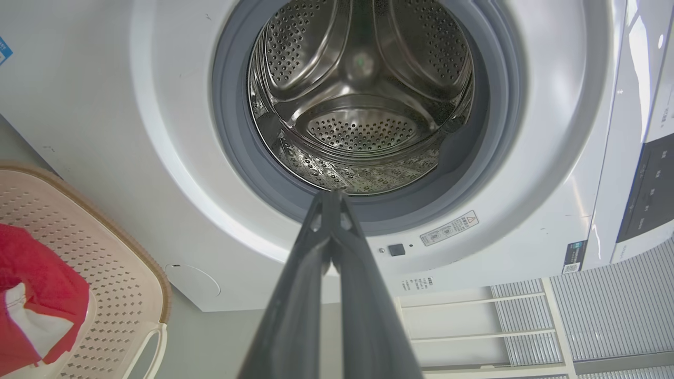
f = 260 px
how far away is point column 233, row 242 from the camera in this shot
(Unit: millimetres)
~411 mm

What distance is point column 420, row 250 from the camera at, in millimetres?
~399 mm

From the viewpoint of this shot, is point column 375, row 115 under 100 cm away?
Yes

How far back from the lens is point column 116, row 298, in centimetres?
~39.0 cm

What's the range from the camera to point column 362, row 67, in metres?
~0.621 m

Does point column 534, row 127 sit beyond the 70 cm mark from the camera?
No

